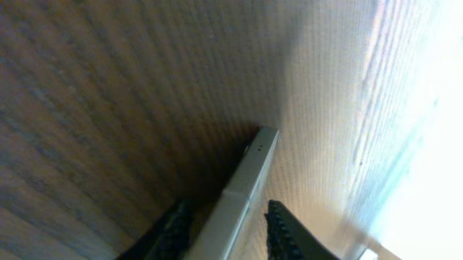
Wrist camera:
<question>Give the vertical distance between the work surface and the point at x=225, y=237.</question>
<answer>about 34 mm</answer>
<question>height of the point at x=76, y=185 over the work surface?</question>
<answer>about 0 mm</answer>
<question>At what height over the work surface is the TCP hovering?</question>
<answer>about 16 mm</answer>
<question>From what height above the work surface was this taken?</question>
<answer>about 65 mm</answer>
